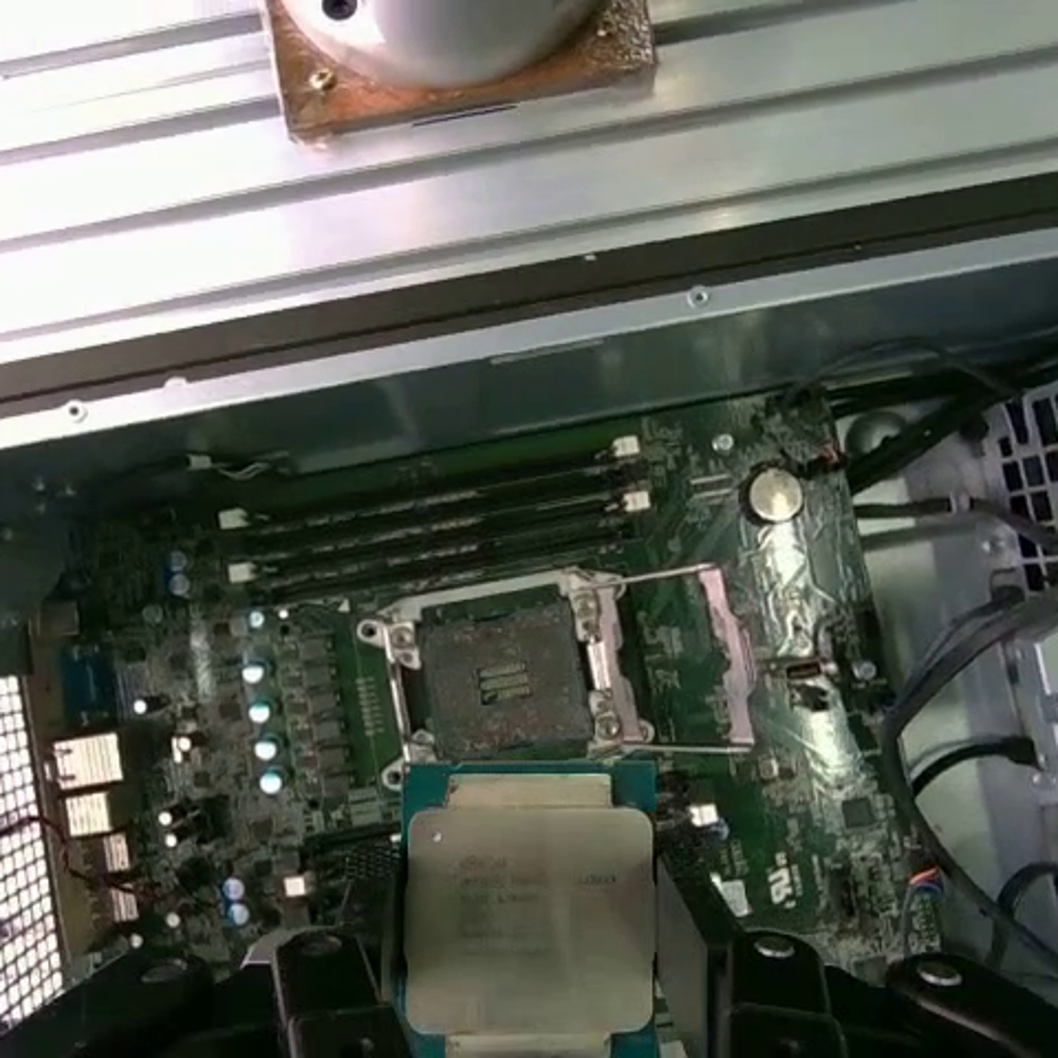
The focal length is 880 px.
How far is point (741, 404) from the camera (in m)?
0.337
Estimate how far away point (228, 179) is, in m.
0.368
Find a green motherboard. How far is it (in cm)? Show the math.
Pixel: (640, 585)
Edge pixels: (141, 778), (879, 679)
Size in the image = √((879 - 141)² + (778 - 679)²) = 745 px
Actual size ≈ 28.1 cm
Depth = focal length · actual size / size in the image = 880 · 28.1 / 745 = 33.2 cm
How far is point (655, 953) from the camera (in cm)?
14.9
